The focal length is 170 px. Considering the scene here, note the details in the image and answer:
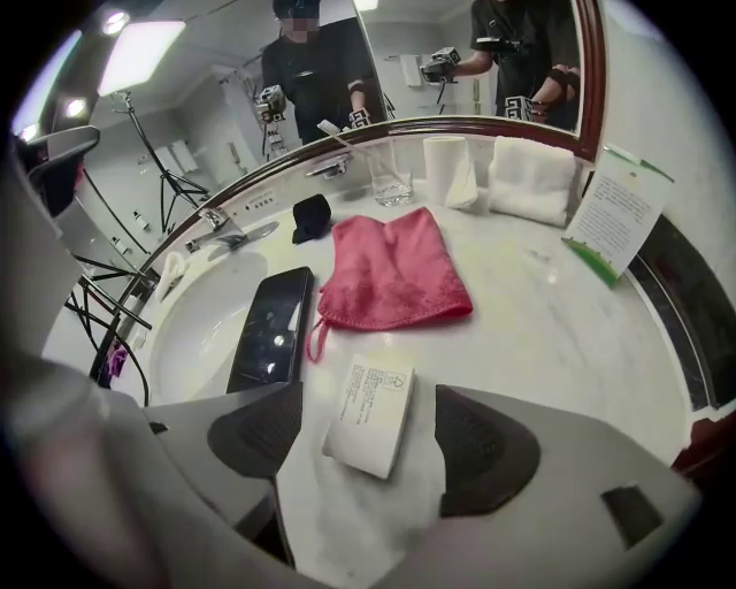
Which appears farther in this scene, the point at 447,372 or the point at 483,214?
the point at 483,214

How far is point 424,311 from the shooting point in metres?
0.134

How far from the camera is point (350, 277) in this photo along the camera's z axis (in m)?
0.167

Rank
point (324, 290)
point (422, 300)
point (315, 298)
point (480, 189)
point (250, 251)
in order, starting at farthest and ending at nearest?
point (250, 251)
point (480, 189)
point (315, 298)
point (324, 290)
point (422, 300)

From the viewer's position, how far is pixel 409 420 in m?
0.101

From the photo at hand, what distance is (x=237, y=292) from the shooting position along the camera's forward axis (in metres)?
0.249

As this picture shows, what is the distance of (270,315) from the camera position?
175 millimetres

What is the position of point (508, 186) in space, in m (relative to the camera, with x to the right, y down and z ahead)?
(0.212, -0.170, 0.194)

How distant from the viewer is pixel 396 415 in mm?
86

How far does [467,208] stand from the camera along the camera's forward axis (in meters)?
0.237

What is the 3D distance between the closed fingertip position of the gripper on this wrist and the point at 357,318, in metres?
0.056

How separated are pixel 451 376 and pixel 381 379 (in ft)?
0.176

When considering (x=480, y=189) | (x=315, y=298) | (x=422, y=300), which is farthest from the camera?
(x=480, y=189)

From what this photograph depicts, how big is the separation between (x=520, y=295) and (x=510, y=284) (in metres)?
0.015

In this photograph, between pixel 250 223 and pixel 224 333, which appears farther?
pixel 250 223

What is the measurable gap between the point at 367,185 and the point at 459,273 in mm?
347

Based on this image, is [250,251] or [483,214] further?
[250,251]

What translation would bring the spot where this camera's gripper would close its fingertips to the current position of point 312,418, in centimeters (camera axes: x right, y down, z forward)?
(-3.8, 4.0, 0.9)

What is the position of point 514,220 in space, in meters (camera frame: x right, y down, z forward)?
(0.214, -0.115, 0.199)

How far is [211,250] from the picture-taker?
1.503 ft

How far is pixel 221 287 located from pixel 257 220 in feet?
0.867

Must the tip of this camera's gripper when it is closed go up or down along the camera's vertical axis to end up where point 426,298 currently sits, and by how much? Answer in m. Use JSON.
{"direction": "up", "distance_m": 0.053}

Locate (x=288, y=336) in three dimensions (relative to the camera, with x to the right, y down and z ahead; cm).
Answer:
(-7.8, 3.7, 15.4)

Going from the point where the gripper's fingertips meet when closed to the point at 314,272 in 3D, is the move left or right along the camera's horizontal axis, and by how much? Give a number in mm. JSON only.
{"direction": "left", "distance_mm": 67}

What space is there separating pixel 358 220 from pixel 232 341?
226 millimetres

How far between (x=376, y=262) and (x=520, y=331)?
5.82 inches

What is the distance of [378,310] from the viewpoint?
154mm
